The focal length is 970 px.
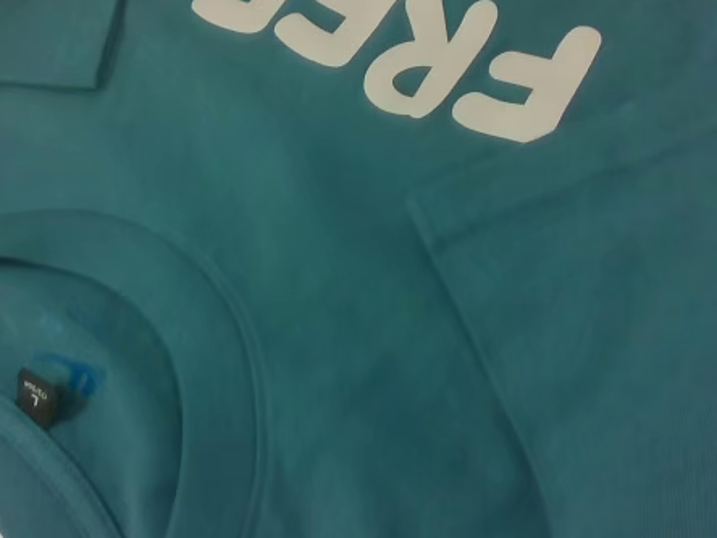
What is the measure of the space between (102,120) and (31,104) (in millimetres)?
35

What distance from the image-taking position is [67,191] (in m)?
0.391

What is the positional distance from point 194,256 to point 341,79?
0.311ft

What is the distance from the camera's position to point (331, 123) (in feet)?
1.271

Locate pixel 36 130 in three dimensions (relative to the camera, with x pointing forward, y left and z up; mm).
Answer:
(407, 135, 58)

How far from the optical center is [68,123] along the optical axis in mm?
406

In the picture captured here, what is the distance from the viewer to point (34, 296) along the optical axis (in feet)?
1.226

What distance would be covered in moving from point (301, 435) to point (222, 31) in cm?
18.3

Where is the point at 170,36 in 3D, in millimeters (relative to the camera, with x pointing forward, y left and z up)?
(420, 81, 100)

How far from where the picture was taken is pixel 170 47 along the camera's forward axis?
417 mm

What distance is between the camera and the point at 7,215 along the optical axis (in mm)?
388

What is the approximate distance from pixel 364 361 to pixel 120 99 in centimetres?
15.9

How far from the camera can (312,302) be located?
14.06 inches

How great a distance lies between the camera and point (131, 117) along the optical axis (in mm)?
404

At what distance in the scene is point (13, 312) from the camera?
37.2 centimetres

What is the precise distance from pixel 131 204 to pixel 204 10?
9.8 cm

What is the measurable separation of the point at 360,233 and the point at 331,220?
0.040 feet

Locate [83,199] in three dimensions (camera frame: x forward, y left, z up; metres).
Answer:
(0.389, 0.110, 0.028)
